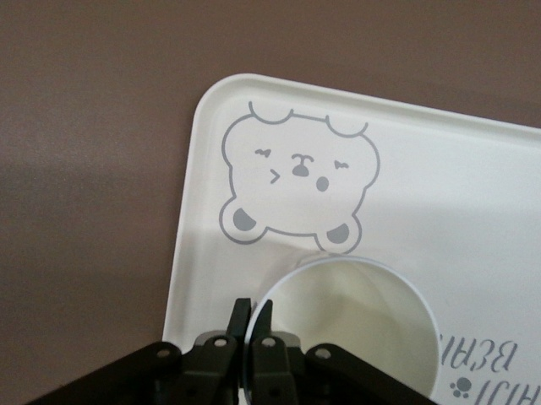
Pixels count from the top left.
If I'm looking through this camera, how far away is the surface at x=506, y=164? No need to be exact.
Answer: 23 centimeters
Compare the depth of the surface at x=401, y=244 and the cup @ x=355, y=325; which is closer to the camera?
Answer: the cup @ x=355, y=325
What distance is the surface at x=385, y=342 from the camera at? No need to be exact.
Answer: 17 centimeters
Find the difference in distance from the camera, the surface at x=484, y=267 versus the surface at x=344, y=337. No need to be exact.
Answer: 3 centimeters
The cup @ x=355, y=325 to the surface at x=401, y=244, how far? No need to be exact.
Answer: 7 centimeters
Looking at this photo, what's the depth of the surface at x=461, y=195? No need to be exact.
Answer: 22 centimeters
